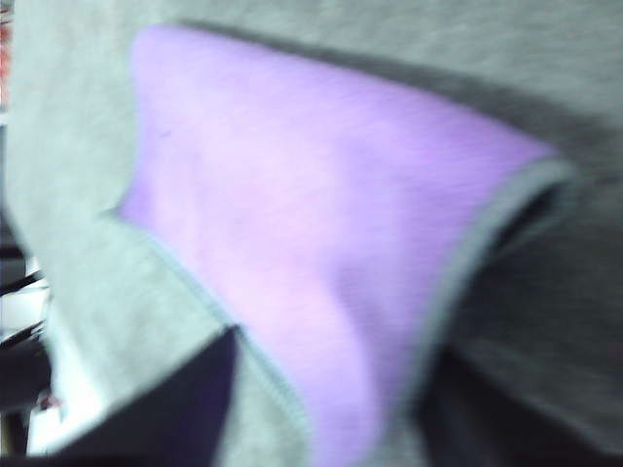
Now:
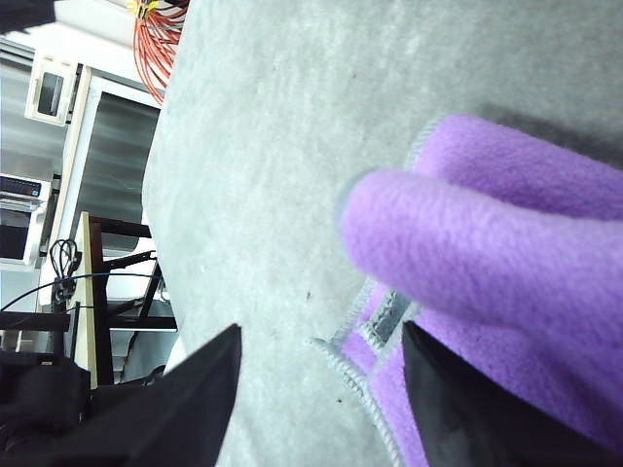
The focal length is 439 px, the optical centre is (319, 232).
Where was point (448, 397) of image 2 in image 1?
on the gripper
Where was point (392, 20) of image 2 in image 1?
out of view
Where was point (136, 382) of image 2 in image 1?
[20, 349]
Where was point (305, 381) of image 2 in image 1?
[124, 262]
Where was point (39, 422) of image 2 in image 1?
out of view
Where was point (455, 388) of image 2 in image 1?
on the gripper
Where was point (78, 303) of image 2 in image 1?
out of view
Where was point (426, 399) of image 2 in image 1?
on the gripper
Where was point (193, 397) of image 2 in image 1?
on the gripper
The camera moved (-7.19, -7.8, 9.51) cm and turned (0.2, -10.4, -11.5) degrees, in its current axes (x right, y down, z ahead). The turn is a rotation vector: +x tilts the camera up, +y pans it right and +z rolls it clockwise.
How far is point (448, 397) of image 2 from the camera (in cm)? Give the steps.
Match in image 1: it moves with the camera, so can't triangulate
Estimated depth ~ 8.8 cm
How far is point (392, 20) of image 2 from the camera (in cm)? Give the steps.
Match in image 1: out of view, so can't triangulate
Estimated depth ~ 21.5 cm
